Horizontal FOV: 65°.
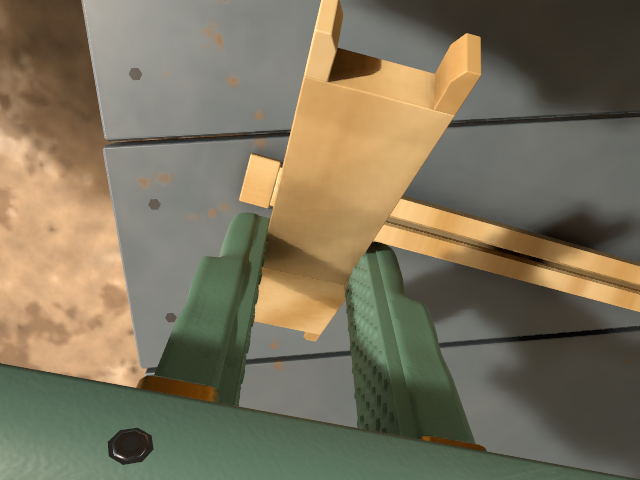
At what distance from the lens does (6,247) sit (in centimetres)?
113.9

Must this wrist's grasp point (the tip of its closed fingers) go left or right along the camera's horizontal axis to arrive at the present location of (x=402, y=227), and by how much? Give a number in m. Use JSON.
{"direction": "right", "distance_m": 0.050}

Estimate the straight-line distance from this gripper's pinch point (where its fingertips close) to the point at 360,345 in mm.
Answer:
38

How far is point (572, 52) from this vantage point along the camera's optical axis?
0.28 metres

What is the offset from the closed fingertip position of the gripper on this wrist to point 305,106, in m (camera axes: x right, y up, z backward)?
(0.001, 0.030, 0.059)

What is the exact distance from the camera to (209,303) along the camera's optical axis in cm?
10.2

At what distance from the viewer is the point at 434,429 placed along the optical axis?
0.09m

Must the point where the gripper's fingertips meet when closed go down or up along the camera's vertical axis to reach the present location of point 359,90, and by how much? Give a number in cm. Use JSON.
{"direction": "up", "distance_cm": 3.1}

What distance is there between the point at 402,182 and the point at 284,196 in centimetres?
2.9

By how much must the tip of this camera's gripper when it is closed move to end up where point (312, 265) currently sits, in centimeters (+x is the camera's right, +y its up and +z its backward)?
(0.1, -0.3, 0.0)

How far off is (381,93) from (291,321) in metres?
0.13

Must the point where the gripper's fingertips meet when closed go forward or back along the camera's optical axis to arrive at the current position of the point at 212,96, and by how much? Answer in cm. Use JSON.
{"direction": "forward", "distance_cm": 11.7}

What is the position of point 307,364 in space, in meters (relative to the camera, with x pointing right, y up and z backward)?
(-0.008, -0.079, -0.319)

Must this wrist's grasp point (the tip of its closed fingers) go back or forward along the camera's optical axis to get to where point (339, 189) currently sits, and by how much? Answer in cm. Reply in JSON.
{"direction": "back", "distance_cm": 3.7}

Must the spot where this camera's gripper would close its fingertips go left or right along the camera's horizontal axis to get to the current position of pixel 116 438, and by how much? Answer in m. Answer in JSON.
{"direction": "left", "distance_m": 0.019}

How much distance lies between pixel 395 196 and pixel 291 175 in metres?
0.02

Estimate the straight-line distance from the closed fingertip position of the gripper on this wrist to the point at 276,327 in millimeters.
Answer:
167

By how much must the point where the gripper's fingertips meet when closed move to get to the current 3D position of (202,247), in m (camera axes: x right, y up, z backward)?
(-0.065, 0.001, -0.140)

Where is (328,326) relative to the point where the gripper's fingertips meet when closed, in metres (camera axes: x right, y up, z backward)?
(0.009, -0.049, -0.160)

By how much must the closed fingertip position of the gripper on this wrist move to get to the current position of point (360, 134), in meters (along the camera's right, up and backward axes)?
(0.011, 0.026, 0.055)
